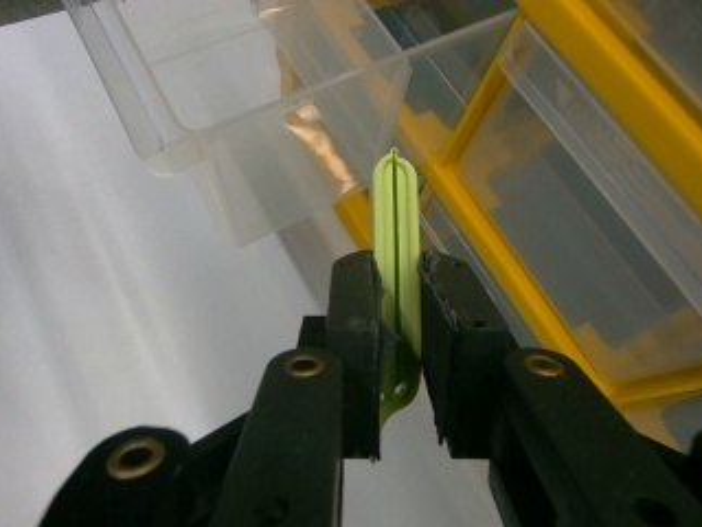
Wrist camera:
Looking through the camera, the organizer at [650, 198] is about 5.2 in away.
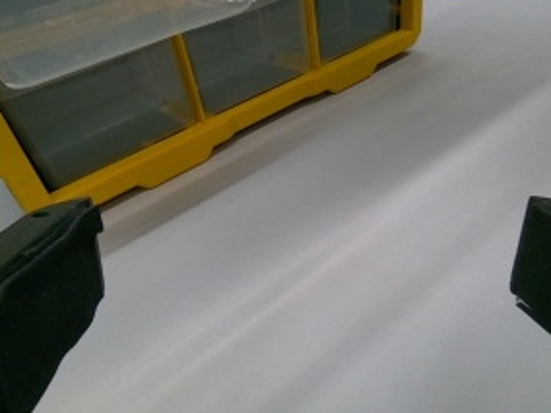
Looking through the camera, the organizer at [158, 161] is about 11.9 in away.
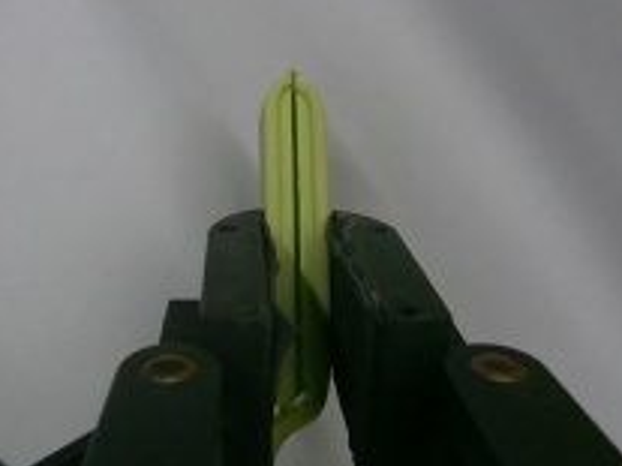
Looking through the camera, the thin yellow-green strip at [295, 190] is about 3.6 in away.
